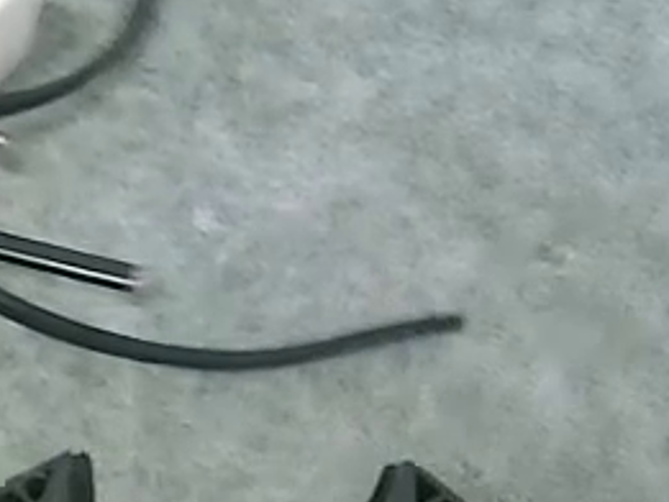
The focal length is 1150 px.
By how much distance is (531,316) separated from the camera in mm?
226

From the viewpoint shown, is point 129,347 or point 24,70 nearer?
point 129,347

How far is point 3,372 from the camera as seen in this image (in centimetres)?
18.5

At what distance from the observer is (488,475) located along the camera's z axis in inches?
8.06

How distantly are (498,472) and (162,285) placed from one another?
0.221ft

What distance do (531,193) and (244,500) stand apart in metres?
0.09

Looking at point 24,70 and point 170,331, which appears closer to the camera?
point 170,331

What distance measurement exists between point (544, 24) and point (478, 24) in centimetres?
1.7

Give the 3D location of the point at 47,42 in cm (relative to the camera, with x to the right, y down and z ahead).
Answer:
(-5.7, -4.2, 22.7)

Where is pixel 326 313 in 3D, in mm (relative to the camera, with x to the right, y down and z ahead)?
(-1, 11, 212)

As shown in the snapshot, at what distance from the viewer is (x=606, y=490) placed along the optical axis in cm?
21.1

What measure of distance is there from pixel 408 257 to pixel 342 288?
0.054ft

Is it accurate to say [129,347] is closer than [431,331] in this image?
Yes

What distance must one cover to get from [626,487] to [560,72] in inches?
3.83

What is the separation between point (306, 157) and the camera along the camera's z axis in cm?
23.0

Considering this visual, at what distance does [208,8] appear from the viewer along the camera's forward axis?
0.24 metres

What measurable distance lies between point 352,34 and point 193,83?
0.132 feet

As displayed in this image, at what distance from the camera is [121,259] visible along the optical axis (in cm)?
20.4

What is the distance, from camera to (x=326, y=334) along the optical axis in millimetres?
209

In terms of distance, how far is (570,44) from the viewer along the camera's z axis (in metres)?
0.27

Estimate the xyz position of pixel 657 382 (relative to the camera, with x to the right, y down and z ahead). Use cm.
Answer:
(6.0, 2.5, 22.7)
